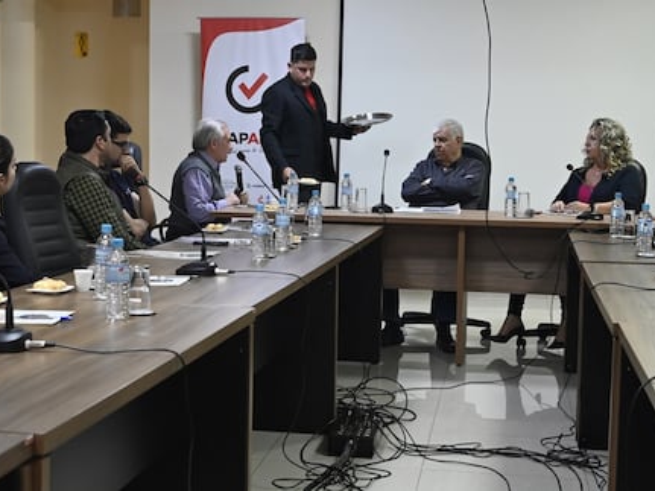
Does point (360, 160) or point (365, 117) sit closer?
point (365, 117)

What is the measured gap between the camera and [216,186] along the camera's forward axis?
6.39m

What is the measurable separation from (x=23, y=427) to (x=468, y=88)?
6.56m

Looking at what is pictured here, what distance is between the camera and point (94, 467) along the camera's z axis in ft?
8.63

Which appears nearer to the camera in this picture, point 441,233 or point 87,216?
point 87,216

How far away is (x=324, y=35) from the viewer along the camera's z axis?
8357 millimetres

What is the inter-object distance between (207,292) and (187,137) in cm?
520

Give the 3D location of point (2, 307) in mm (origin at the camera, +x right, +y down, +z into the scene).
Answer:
(-803, 154, 3143)

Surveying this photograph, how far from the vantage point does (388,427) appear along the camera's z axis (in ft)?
15.9

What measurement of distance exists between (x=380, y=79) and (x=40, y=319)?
5.55m

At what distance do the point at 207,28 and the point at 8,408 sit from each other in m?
6.62

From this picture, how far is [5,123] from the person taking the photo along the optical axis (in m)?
8.88

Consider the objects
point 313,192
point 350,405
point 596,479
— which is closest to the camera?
point 596,479

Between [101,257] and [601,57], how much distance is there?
17.2 feet

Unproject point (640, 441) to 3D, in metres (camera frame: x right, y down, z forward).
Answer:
(0.76, 0.48, 3.16)

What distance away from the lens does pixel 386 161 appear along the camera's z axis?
829 centimetres

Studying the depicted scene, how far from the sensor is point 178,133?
8.67m

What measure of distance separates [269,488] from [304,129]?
3.31 m

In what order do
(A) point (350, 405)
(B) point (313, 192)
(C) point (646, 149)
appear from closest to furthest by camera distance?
(A) point (350, 405)
(B) point (313, 192)
(C) point (646, 149)

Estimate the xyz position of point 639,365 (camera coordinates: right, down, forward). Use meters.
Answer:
(0.64, 0.25, 2.68)

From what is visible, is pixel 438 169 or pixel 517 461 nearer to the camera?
pixel 517 461

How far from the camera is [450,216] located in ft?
20.6

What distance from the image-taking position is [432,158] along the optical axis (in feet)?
23.2
